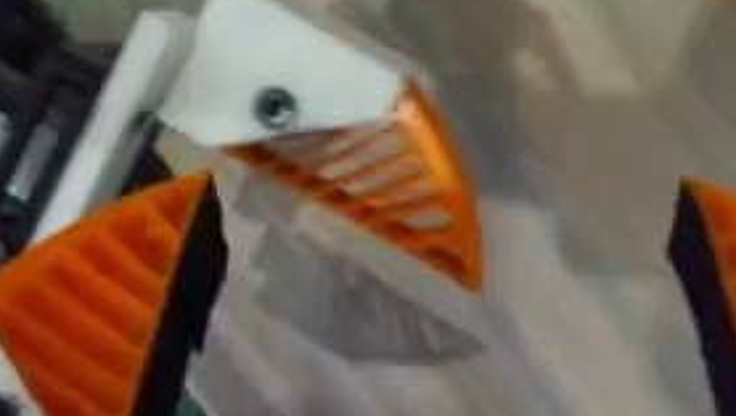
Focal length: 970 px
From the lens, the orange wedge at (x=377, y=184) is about 255 mm away.
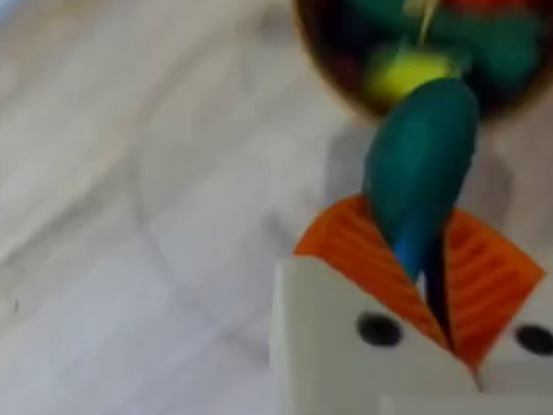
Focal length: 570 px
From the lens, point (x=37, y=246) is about 424 mm away.
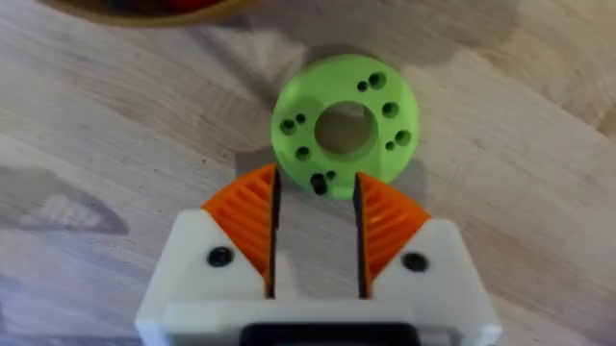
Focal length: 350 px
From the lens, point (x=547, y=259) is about 269 mm away.
